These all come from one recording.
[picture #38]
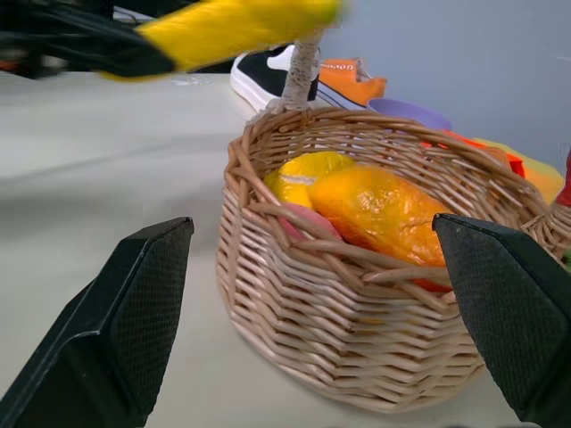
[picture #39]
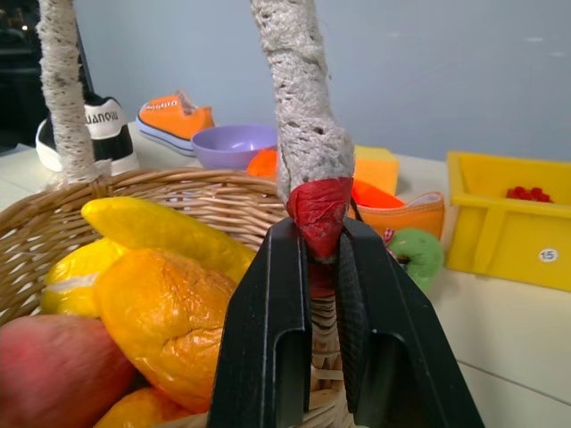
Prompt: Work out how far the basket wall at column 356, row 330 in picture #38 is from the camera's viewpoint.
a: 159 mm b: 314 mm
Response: a

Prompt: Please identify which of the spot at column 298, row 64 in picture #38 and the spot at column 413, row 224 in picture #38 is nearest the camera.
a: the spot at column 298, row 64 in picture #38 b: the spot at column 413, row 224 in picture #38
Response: b

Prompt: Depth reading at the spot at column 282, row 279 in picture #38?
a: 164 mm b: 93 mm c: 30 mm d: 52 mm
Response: a

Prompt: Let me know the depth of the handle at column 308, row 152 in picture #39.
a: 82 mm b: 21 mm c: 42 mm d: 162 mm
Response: a

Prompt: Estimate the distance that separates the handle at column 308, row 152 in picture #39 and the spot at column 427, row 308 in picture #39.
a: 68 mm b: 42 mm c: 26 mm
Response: b

